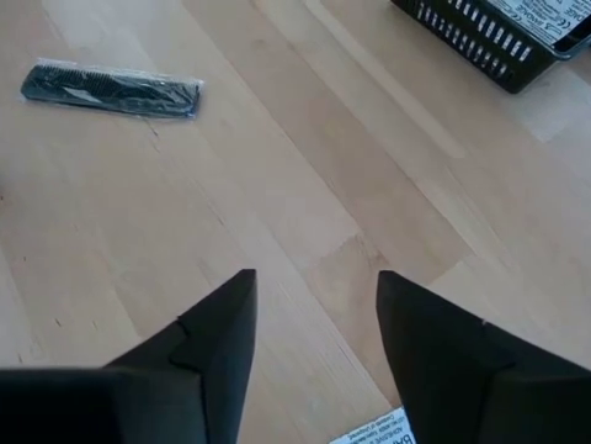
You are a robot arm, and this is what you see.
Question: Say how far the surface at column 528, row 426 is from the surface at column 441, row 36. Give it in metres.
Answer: 0.308

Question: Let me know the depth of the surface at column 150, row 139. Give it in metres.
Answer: 0.265

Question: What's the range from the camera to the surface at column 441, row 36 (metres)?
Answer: 0.301

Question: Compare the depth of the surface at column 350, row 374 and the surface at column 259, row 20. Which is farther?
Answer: surface at column 259, row 20

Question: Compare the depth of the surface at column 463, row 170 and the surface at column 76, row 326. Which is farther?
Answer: surface at column 463, row 170

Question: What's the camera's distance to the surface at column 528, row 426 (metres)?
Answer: 0.053

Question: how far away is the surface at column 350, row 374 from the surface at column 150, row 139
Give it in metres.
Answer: 0.192

